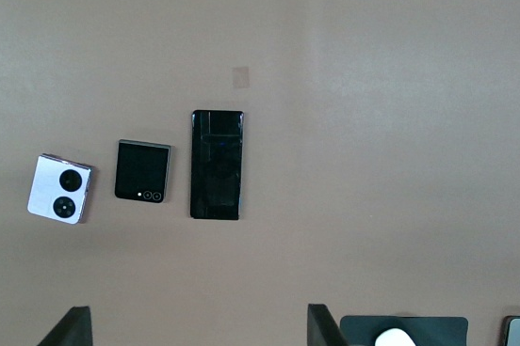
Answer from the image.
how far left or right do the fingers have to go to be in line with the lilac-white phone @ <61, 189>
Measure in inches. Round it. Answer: 9 inches to the left
